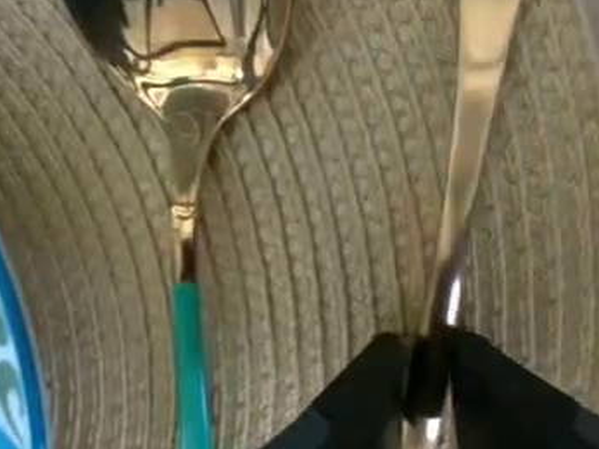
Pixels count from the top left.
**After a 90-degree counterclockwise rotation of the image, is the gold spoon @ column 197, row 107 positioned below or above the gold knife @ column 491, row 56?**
below

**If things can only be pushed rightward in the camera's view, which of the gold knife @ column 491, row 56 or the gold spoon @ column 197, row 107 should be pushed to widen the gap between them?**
the gold knife

